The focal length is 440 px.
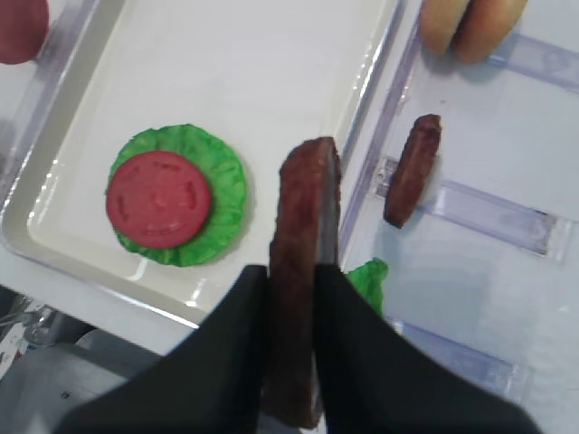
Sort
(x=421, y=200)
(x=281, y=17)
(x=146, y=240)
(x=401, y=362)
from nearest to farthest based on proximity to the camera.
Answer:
(x=401, y=362)
(x=146, y=240)
(x=421, y=200)
(x=281, y=17)

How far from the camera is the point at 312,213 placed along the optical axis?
0.111m

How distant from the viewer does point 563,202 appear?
0.370 m

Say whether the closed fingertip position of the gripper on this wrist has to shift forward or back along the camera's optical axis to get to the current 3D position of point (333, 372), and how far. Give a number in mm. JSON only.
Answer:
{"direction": "back", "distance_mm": 33}

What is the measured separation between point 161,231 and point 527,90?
33.2 cm

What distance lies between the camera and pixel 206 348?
7.7 centimetres

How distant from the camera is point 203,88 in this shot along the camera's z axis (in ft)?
1.327

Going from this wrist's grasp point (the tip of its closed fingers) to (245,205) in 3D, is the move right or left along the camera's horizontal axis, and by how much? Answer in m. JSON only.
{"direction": "left", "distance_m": 0.040}

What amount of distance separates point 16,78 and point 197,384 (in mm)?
454

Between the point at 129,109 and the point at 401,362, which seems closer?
the point at 401,362

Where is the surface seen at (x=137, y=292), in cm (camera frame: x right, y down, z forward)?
(-12.9, 7.5, 37.2)

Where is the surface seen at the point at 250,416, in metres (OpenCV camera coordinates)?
(-0.008, 0.038, 0.080)

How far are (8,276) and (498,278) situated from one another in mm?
422

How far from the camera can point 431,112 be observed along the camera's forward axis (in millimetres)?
389

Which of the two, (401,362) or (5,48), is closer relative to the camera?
(401,362)

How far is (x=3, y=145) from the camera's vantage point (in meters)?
0.410

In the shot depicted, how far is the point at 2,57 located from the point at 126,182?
15.0cm

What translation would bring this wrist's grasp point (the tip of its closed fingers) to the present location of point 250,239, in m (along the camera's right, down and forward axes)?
(-0.036, 0.006, 0.261)

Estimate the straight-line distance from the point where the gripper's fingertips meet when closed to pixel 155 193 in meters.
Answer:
0.263

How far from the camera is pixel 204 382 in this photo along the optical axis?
6.5cm

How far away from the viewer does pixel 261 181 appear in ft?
1.276

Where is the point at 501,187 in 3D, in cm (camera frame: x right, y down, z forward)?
(17.7, -1.3, 37.5)

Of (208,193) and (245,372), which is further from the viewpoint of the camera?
(208,193)

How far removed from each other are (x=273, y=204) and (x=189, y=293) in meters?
0.105

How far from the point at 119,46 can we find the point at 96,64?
27 millimetres

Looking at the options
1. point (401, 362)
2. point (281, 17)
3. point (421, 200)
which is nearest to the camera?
point (401, 362)

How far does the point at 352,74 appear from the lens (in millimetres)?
395
